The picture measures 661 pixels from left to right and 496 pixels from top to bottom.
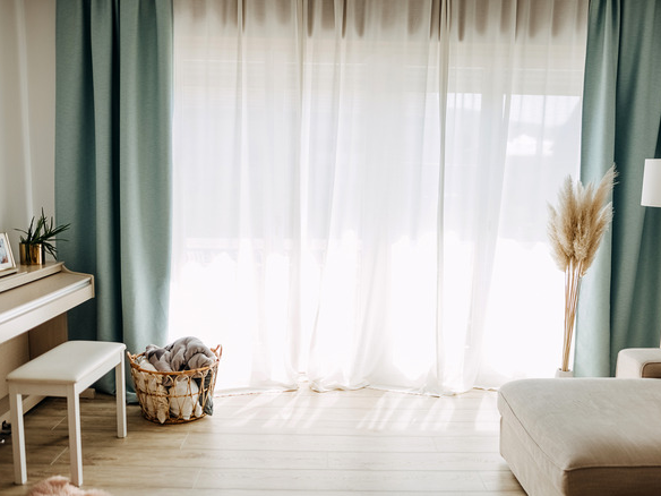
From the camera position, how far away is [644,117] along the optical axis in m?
2.86

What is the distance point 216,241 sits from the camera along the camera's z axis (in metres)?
3.08

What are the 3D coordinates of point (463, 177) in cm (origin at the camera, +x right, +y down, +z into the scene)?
(82, -44, 305)

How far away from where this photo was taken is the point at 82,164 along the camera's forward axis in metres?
2.94

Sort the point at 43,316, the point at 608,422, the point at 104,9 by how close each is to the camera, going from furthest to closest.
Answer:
the point at 104,9 > the point at 43,316 > the point at 608,422

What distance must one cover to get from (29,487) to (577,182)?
3032 millimetres

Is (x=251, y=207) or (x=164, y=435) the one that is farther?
(x=251, y=207)

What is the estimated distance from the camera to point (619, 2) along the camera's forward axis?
2.84m

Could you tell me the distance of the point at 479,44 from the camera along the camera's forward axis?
117 inches

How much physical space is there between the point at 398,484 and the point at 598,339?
5.30ft

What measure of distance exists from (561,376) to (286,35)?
2571 millimetres

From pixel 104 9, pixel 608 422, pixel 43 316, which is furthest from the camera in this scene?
pixel 104 9

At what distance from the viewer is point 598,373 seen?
2983 millimetres

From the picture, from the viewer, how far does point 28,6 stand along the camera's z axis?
294cm

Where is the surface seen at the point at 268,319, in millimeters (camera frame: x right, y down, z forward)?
(-382, 447, 3104)

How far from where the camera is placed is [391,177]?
120 inches

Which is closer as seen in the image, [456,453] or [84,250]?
[456,453]

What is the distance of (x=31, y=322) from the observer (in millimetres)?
2267

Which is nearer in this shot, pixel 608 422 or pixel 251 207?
pixel 608 422

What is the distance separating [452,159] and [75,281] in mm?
2256

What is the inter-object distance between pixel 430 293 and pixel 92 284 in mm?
1991

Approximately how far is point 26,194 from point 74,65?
0.81 metres

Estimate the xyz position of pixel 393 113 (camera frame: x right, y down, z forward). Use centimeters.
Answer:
(38, -81, 300)
